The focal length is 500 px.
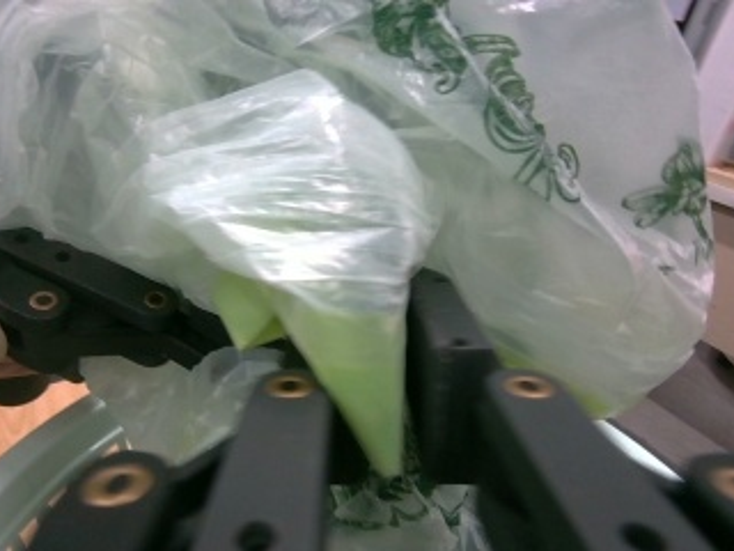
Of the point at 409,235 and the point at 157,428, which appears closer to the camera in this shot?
the point at 409,235

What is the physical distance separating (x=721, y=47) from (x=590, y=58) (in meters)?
1.451

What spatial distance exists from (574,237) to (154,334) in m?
0.090

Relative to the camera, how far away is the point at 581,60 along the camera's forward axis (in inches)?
4.06

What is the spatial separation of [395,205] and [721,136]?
1.498 m

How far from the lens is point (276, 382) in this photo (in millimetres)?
75

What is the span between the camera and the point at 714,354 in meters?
1.902

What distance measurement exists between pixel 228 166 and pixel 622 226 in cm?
8.5

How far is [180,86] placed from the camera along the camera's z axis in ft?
0.299

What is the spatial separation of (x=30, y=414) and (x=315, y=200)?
1.764 feet

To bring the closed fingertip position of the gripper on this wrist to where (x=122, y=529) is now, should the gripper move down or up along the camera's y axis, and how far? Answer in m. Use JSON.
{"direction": "down", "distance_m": 0.019}

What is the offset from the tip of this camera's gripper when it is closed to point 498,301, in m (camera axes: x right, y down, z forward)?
(0.026, -0.001, -0.003)

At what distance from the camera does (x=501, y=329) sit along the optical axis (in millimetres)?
110

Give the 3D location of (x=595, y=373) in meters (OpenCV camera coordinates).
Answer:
(0.052, 0.022, 0.117)

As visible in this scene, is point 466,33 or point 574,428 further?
point 466,33

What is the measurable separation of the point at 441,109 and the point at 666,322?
0.249 feet

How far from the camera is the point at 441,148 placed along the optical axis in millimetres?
97

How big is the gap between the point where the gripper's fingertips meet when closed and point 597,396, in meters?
0.055

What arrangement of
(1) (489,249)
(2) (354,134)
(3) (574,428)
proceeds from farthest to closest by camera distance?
(1) (489,249) > (2) (354,134) > (3) (574,428)

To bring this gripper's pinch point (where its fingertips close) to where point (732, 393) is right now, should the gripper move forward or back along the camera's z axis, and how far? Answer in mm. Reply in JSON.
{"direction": "forward", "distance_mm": 1605}

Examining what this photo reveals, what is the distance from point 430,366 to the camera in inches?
3.11

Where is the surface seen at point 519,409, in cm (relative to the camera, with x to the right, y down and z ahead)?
(2.0, 1.8, 6.7)

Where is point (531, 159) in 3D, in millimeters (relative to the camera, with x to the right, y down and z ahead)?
(32, -23, 99)

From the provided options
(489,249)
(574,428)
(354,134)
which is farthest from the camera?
(489,249)

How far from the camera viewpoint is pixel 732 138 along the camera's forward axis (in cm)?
128.8

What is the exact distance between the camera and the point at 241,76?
94 mm

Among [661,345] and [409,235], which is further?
[661,345]
